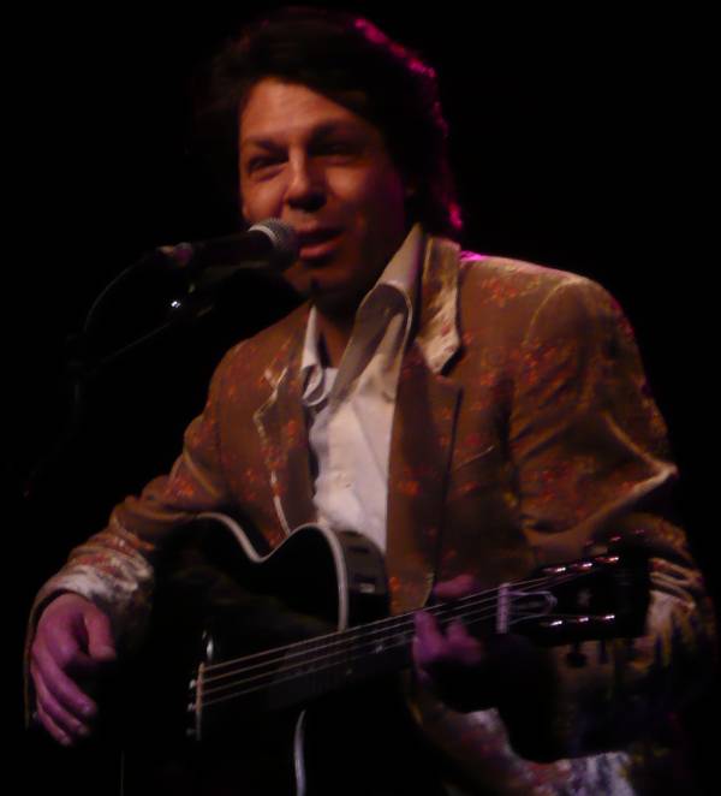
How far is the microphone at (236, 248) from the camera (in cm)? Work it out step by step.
Opposite edges: (157, 250), (298, 245)
Actual size across the line of sight ≈ 13.3 cm
Size in the image = √((298 - 157)² + (250 - 245)²) = 141 px
Focal length ≈ 5890 px
Depth = focal length · actual size / size in the image = 5890 · 13.3 / 141 = 555.6 cm
